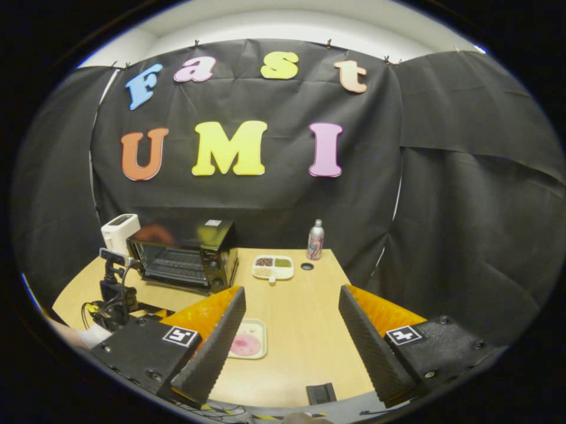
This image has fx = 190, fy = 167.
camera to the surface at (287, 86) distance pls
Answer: Approximately 30.0 inches.
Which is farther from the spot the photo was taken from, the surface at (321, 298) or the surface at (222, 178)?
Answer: The surface at (222, 178).
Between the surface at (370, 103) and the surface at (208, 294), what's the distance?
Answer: Approximately 48.2 inches.
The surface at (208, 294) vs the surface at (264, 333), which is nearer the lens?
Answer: The surface at (264, 333).
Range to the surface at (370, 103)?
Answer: Approximately 30.5 inches.
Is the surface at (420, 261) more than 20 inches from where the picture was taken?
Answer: Yes.
